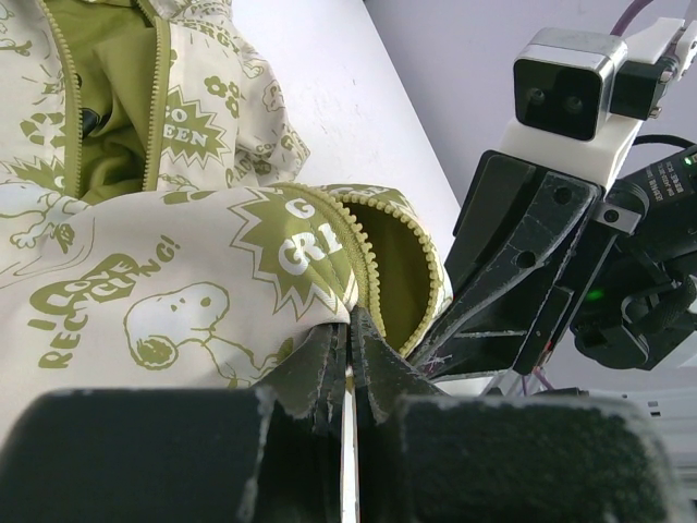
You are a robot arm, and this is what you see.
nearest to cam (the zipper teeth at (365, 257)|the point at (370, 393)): The point at (370, 393).
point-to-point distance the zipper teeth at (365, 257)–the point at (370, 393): 7.2 cm.
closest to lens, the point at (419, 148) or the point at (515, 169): The point at (515, 169).
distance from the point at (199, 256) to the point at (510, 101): 71.9 cm.
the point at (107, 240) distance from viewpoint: 15.1 cm.
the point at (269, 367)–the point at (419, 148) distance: 66.2 cm.
